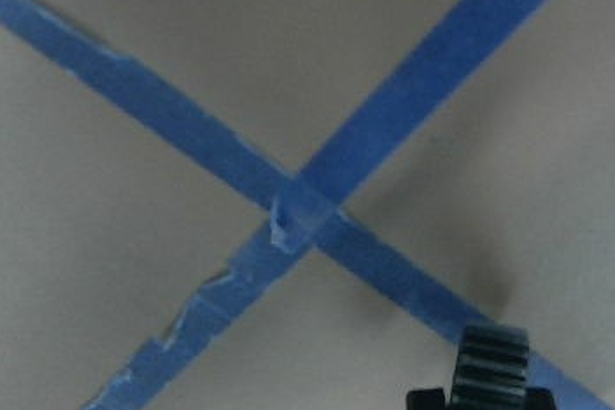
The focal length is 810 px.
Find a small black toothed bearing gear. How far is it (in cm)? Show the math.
Pixel: (489, 377)
Edges: (455, 379), (524, 390)
Size in pixels = sqrt((524 - 455)**2 + (390 - 379)**2) = 70 px
True size ~ 1.3 cm
Depth = focal length * true size / size in pixels = 810 * 1.3 / 70 = 15.0 cm
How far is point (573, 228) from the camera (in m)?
0.157
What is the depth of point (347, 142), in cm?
15.1
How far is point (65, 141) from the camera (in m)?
0.155
